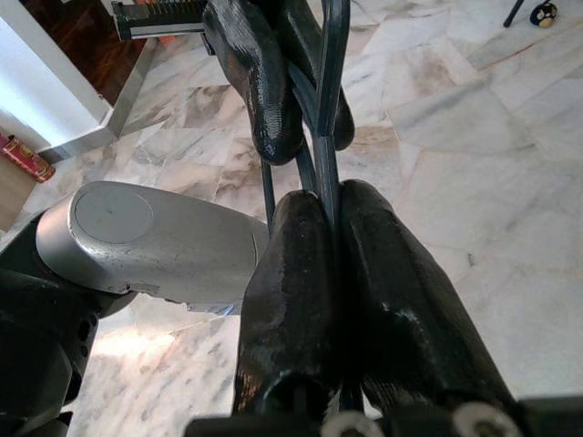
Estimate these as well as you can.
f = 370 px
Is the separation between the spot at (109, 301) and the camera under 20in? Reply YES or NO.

YES

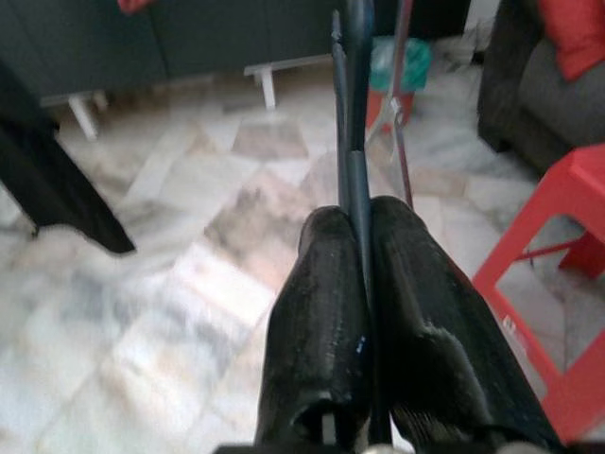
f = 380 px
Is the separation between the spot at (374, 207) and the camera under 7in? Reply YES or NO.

YES

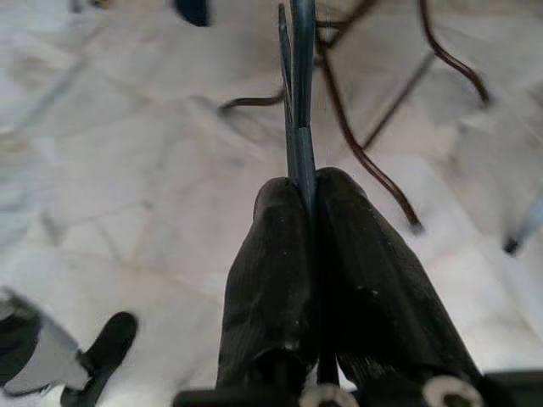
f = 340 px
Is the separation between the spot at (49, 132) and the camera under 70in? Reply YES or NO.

YES

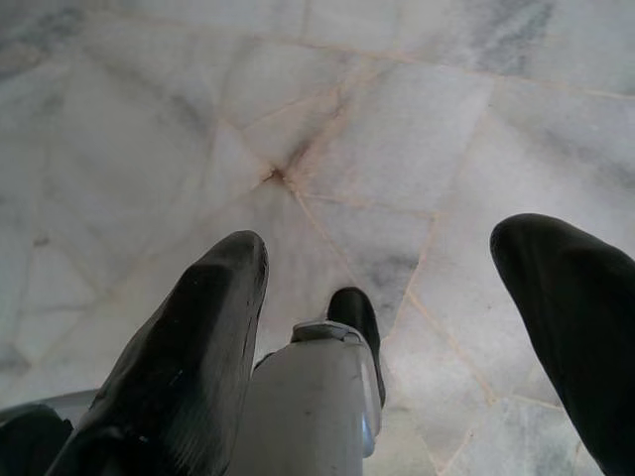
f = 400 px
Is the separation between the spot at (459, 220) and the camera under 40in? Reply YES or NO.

YES

